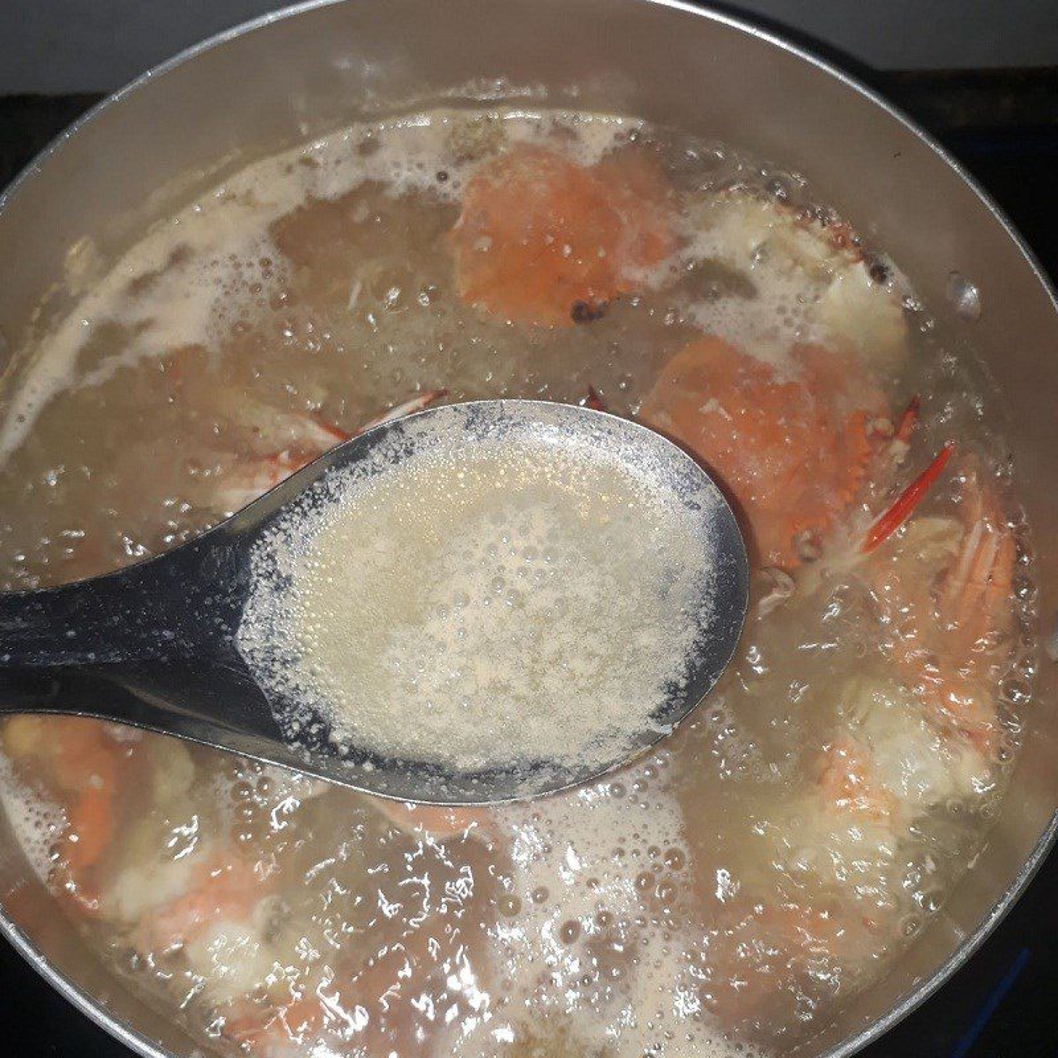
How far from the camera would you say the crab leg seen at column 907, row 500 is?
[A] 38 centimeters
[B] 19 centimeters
A

